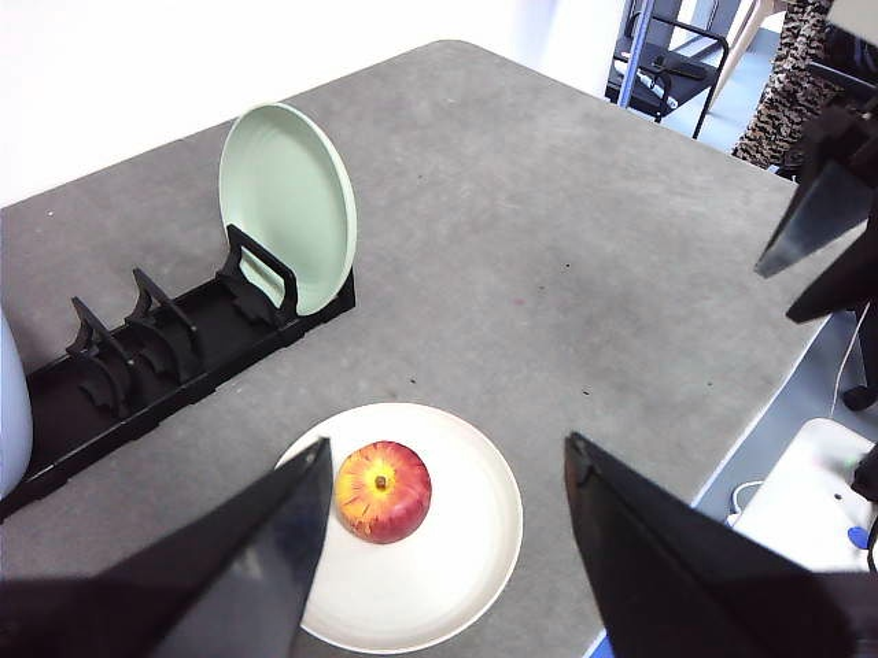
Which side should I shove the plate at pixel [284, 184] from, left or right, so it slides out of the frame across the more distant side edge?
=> left
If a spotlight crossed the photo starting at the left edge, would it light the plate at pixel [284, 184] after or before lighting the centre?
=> before
